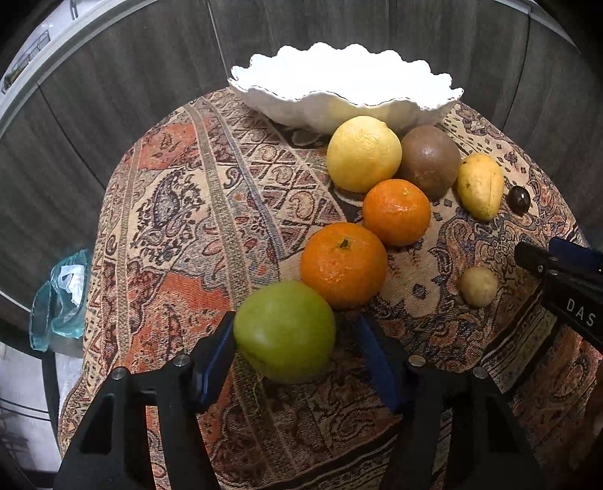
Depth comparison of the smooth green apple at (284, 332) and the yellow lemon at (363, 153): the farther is the yellow lemon.
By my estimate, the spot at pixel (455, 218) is 15.6cm from the camera.
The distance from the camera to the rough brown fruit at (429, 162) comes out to 14.1cm.
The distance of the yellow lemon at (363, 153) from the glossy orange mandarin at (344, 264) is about 7.9cm.
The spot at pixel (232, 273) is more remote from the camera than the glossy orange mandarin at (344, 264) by 4.0cm.
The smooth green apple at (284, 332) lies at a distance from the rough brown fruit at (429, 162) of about 15.2cm.
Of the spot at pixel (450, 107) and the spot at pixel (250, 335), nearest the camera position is the spot at pixel (250, 335).
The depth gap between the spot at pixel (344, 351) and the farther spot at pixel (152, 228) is 6.0cm.
